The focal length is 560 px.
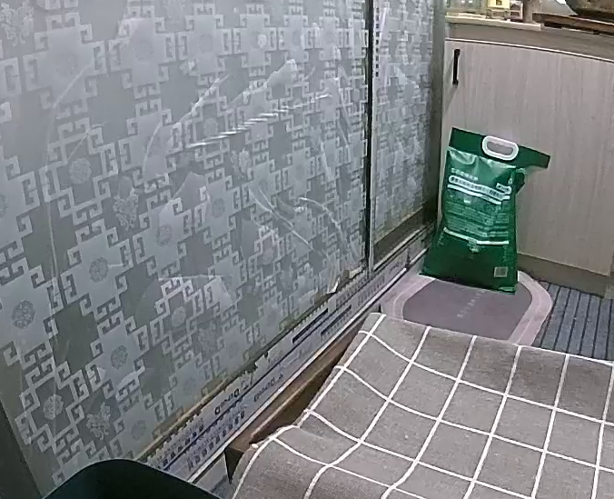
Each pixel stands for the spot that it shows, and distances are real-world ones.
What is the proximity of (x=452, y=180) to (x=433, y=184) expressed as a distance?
29.2cm

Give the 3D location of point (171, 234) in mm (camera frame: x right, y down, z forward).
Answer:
(-174, -24, 712)

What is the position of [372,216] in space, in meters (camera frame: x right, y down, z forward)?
(0.150, -0.078, 1.293)

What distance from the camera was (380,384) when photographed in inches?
12.99

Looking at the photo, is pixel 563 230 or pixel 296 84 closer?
pixel 296 84

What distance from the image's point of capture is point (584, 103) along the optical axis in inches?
51.89

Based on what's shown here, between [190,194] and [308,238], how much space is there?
34.9 centimetres

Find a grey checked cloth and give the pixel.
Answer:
(502,493)

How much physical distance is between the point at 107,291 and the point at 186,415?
26.1 centimetres

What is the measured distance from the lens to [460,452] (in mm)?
281

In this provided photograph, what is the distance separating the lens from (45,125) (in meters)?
0.517

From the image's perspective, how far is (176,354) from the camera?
757 mm

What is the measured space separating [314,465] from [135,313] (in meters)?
0.478

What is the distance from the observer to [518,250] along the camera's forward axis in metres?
1.557

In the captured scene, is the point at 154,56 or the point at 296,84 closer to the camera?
the point at 154,56

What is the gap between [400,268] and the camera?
1469 millimetres

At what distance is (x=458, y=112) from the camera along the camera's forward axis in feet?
4.945

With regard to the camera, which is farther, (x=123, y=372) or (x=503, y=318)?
(x=503, y=318)
